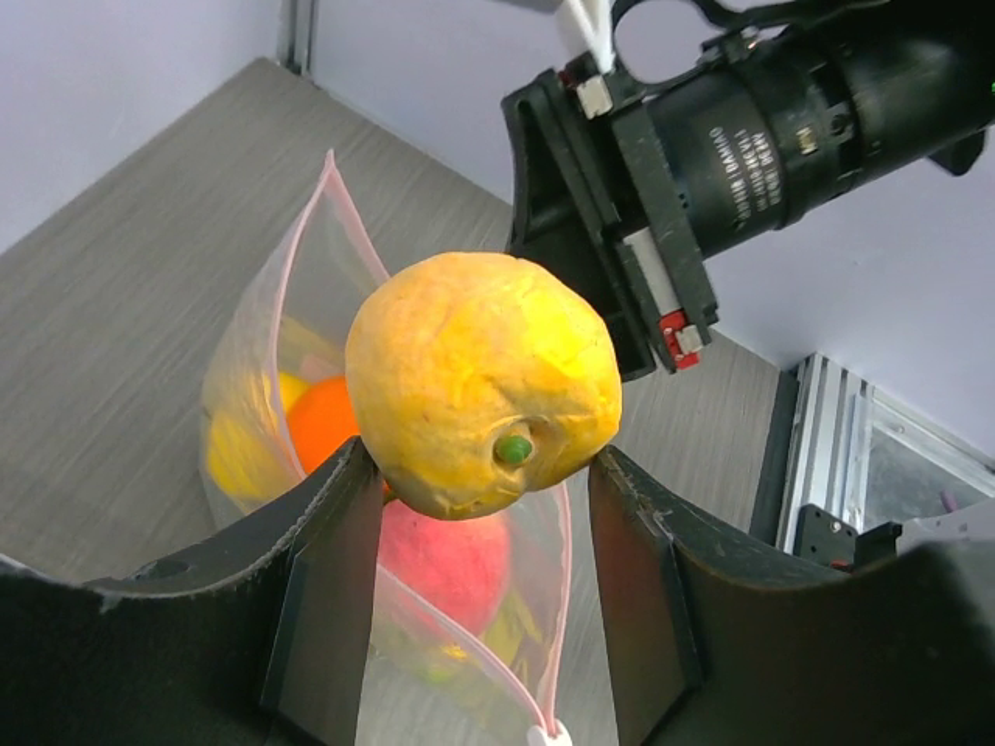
the yellow fruit at x=482, y=369 z-depth:
11.7 centimeters
the yellow fruit at x=482, y=369 width, estimated:
5.5 centimeters
